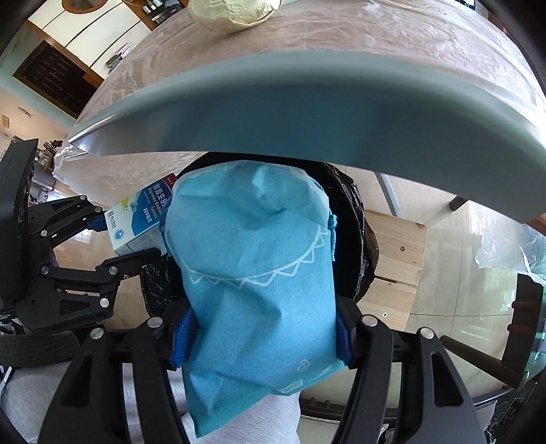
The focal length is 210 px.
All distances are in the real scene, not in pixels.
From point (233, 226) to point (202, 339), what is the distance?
5.0 centimetres

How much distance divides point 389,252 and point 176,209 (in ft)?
1.306

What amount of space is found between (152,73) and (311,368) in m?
0.249

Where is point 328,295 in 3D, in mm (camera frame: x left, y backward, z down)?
(-27, -83, 27)

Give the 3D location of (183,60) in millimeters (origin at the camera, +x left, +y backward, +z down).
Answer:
(65, -118, -137)

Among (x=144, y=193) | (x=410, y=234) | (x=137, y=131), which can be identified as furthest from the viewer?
(x=410, y=234)

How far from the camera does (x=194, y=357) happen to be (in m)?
0.074

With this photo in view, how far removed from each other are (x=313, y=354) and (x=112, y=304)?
0.120 m

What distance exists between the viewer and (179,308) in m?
0.086

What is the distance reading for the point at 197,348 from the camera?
0.077 m

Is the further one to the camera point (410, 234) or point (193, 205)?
point (410, 234)

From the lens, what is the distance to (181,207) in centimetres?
9.0

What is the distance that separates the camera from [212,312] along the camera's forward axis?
8.0 centimetres

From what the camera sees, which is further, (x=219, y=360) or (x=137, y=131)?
(x=137, y=131)

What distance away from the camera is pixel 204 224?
85 millimetres

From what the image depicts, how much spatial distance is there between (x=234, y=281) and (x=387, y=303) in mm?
380

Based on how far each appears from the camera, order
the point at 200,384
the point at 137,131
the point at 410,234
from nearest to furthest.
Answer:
the point at 200,384, the point at 137,131, the point at 410,234

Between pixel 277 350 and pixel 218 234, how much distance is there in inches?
2.05

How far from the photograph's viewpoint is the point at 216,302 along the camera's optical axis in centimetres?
8.0

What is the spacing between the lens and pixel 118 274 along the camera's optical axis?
0.117m

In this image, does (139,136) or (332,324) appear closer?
(332,324)

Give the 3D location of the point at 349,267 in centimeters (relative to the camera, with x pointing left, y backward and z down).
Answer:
(-7.2, -16.7, 3.1)

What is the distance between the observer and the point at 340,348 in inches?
2.95
